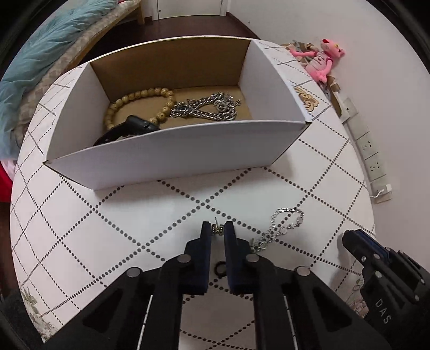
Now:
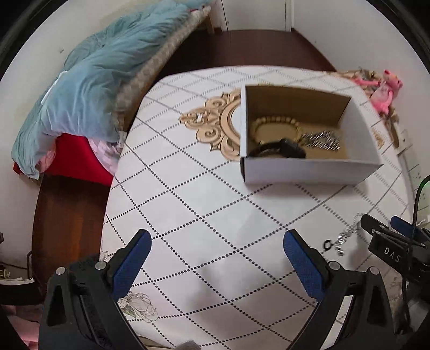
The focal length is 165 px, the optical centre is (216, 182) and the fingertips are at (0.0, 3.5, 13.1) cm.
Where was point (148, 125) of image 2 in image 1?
[32, 136]
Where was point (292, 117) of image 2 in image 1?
[164, 86]
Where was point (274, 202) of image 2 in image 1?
[127, 212]
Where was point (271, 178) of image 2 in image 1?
[113, 178]
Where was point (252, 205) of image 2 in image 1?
[101, 220]
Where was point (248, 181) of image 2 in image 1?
[91, 187]
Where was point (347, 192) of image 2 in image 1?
[253, 179]
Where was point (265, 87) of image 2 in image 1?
[114, 54]
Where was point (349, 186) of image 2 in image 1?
[255, 169]
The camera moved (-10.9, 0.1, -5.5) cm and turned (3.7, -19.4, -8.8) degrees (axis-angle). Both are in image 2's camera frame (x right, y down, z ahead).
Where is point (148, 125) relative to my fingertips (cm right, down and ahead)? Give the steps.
Match in image 1: (32, 136)
Lens distortion: too large to triangulate
Depth by eye ~ 29.4 cm
Right of the camera ~ -13.5 cm
Down from the camera ~ -11.3 cm
From the fingertips = (right, down, depth) - fingertips = (-13.5, -11.3, 29.4) - (0.0, 3.5, 13.1) = (-13.5, -14.8, 16.3) cm
Would the fingertips close on that exact spot? no
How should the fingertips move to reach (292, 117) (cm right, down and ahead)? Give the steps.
Match in image 1: (164, 86)
Lens distortion: too large to triangulate
Depth by eye ~ 23.2 cm
Right of the camera ~ 12.4 cm
Down from the camera ~ -10.6 cm
From the fingertips = (right, down, depth) - fingertips = (12.4, -10.6, 23.2) - (0.0, 3.5, 13.1) = (12.4, -14.1, 10.1) cm
Would the fingertips close on that exact spot? no
